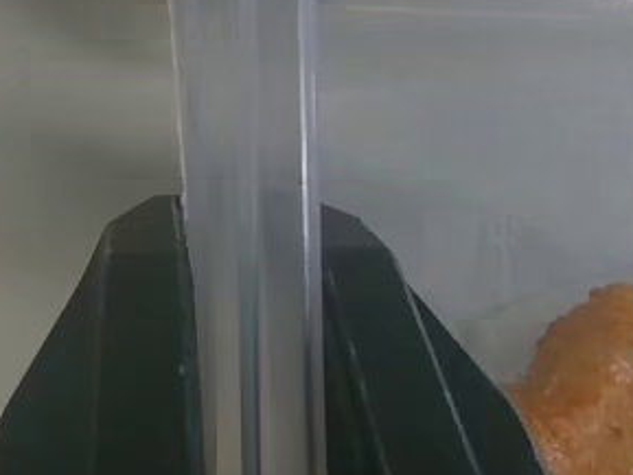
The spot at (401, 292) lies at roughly 77 millimeters from the camera.
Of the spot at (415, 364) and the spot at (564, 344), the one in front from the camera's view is the spot at (415, 364).
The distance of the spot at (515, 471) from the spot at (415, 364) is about 10 millimeters.
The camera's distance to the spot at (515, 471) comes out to 67 millimeters.
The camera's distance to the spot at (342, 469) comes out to 68 millimeters.
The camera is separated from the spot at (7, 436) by 63 millimeters.
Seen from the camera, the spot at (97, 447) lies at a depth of 61 millimeters.
